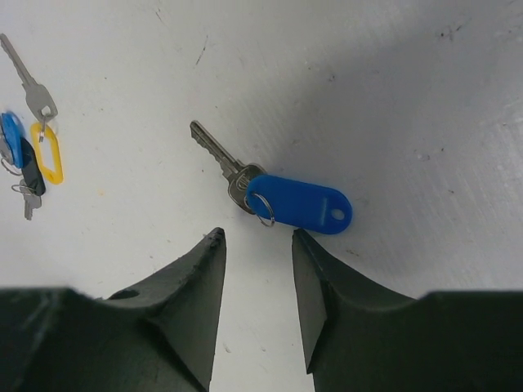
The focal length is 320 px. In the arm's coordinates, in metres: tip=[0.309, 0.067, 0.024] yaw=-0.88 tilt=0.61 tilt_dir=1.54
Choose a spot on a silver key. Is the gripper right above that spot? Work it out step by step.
Silver key: pixel (239, 173)
Going straight down, the gripper lands at: (268, 226)
Gap right in the image ≈ -0.015 m
Gap up in the image ≈ 0.026 m
Image right, in the arm's axes = (cos(yaw), sin(yaw)) = (cos(-0.88), sin(-0.88)) = (0.637, -0.771)
Image up, in the arm's axes = (-sin(yaw), cos(yaw)) = (0.771, 0.637)
Move = gap right · image right + gap up · image up = -0.015 · (0.637, -0.771) + 0.026 · (0.771, 0.637) = (0.010, 0.028) m
New position = tip + move = (0.309, 0.067) + (0.010, 0.028) = (0.319, 0.095) m
Length of the move = √(0.010² + 0.028²) = 0.030 m
Lined up (within 0.02 m)? 0.030 ≥ 0.02, so no
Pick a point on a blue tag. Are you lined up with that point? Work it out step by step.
Blue tag: pixel (313, 207)
Going straight down, the gripper lands at: (268, 226)
Gap right in the image ≈ 0.023 m
Gap up in the image ≈ 0.019 m
Image right, in the arm's axes = (cos(yaw), sin(yaw)) = (cos(-0.88), sin(-0.88)) = (0.637, -0.771)
Image up, in the arm's axes = (-sin(yaw), cos(yaw)) = (0.771, 0.637)
Move = gap right · image right + gap up · image up = 0.023 · (0.637, -0.771) + 0.019 · (0.771, 0.637) = (0.029, -0.006) m
New position = tip + move = (0.309, 0.067) + (0.029, -0.006) = (0.338, 0.061) m
Length of the move = √(0.029² + (-0.006)²) = 0.030 m
Lined up (within 0.02 m)? 0.030 ≥ 0.02, so no
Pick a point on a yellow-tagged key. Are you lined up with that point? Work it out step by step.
Yellow-tagged key: pixel (53, 175)
Going straight down, the gripper lands at: (268, 226)
Gap right in the image ≈ -0.178 m
Gap up in the image ≈ -0.010 m, after correcting for the viewing angle (in raw pixels, the point is above the landing spot)
Image right, in the arm's axes = (cos(yaw), sin(yaw)) = (cos(-0.88), sin(-0.88)) = (0.637, -0.771)
Image up, in the arm's axes = (-sin(yaw), cos(yaw)) = (0.771, 0.637)
Move = gap right · image right + gap up · image up = -0.178 · (0.637, -0.771) + (-0.010) · (0.771, 0.637) = (-0.121, 0.131) m
New position = tip + move = (0.309, 0.067) + (-0.121, 0.131) = (0.188, 0.198) m
Length of the move = √((-0.121)² + 0.131²) = 0.178 m
Lined up (within 0.02 m)? 0.178 ≥ 0.02, so no
